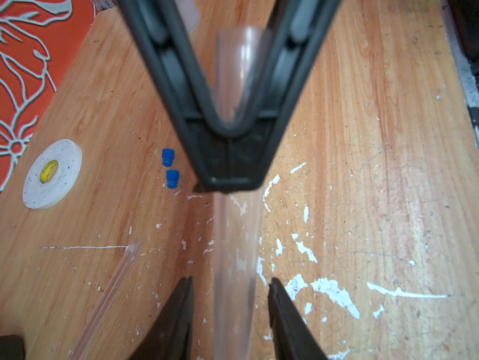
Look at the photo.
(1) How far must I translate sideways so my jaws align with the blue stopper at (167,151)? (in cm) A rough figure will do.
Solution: Left 9cm.
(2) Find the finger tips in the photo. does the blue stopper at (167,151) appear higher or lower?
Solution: Higher.
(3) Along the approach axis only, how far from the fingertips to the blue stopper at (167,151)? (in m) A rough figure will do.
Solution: 0.19m.
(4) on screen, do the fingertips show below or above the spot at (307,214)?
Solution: Below.
